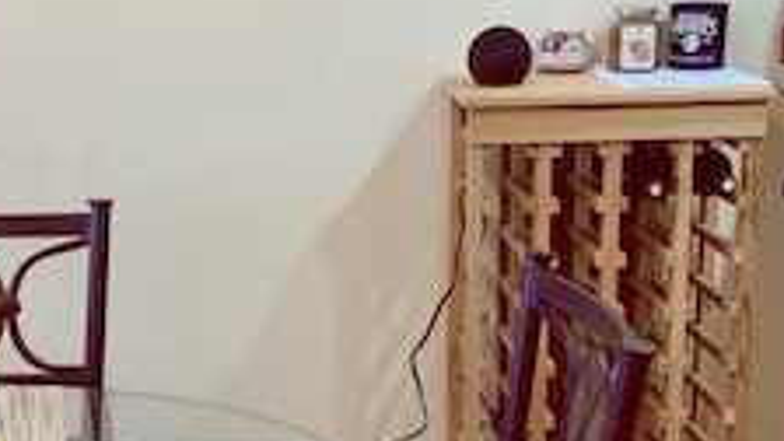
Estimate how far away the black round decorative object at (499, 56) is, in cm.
279.1
